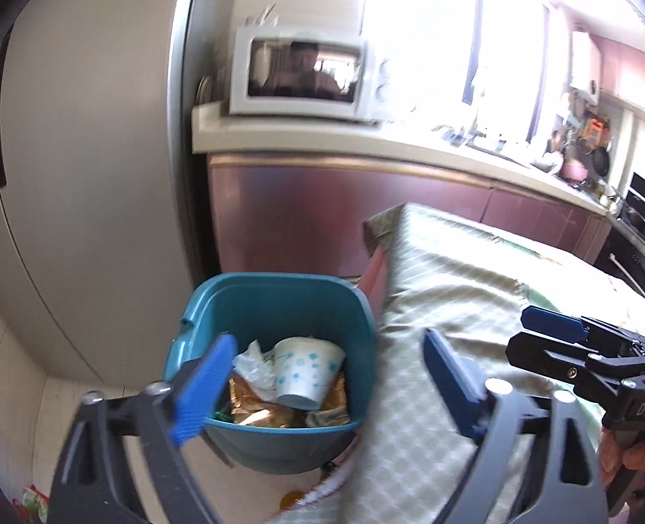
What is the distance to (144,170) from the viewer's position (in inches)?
12.94

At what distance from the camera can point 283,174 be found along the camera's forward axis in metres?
0.482

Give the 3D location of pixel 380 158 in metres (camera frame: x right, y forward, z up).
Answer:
(0.119, 0.506, 0.215)

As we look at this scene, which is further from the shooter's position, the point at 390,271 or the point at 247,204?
the point at 247,204

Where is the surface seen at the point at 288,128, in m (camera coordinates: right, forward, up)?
(-0.063, 0.442, 0.249)

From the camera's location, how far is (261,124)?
1.513 feet

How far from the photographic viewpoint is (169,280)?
1.512 feet

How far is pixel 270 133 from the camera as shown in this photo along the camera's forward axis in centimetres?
42.8

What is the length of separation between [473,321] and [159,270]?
0.512 metres

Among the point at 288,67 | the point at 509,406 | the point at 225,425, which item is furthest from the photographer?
the point at 288,67

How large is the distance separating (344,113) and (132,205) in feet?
1.753

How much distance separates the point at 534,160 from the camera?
3.437ft

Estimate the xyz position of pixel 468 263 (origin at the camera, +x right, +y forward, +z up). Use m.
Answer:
(0.173, 0.277, -0.001)

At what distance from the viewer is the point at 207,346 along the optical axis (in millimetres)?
265

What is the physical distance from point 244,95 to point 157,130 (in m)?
0.317

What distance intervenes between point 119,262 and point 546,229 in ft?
4.511

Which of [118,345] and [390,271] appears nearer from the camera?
[390,271]

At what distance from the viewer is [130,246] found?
395mm

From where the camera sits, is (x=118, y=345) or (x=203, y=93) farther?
(x=118, y=345)

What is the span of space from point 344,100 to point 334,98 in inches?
1.02

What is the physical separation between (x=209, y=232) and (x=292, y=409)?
0.439 m

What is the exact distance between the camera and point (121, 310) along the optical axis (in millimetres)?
470

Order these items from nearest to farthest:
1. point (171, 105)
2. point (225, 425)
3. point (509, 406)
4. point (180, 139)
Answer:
point (509, 406)
point (225, 425)
point (171, 105)
point (180, 139)
